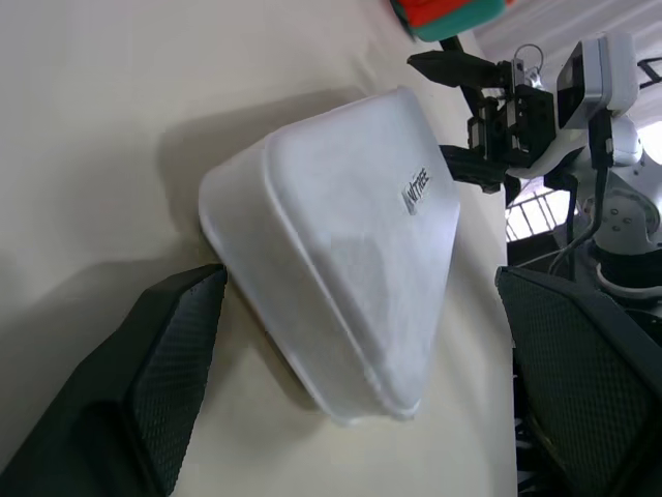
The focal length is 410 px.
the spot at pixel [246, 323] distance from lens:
4 inches.
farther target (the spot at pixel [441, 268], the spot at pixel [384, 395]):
The spot at pixel [441, 268].
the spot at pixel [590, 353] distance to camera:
3 inches.
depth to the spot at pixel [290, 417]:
4 inches.
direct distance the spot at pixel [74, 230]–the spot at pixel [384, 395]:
3 inches.
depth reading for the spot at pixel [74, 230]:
3 inches.
